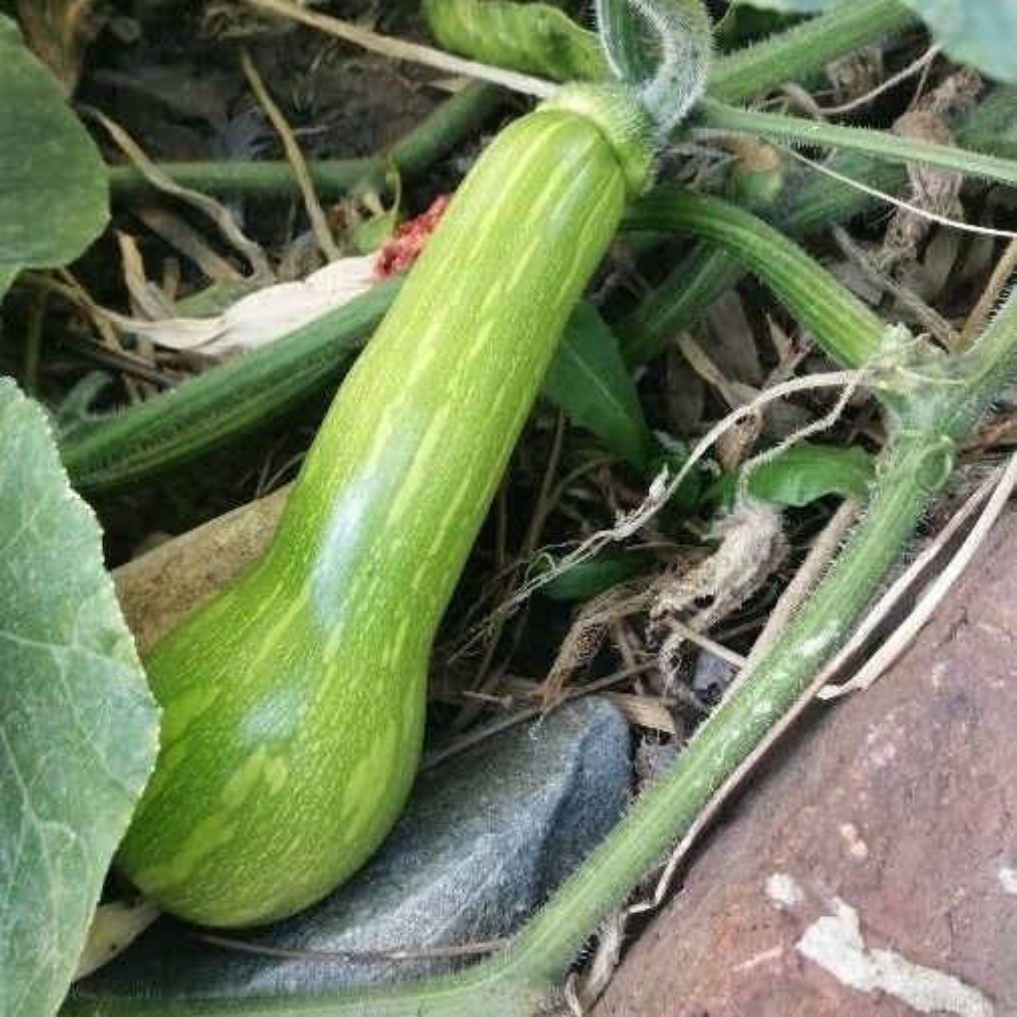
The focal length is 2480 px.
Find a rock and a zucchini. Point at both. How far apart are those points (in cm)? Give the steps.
Rock: at (425, 867), depth: about 62.8 cm
Zucchini: at (372, 539), depth: about 60.8 cm
Gap across the image: about 8.4 cm
Depth gap = 62.8 - 60.8 = 2.0 cm
Distance = sqrt(gap across the image^2 + depth gap^2) = sqrt(8.4^2 + 2.0^2) = 8.6 cm
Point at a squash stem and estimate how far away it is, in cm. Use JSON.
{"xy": [770, 268], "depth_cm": 63.8}
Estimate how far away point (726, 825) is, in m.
0.590
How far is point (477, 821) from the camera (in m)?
0.634
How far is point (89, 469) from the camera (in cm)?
66.6
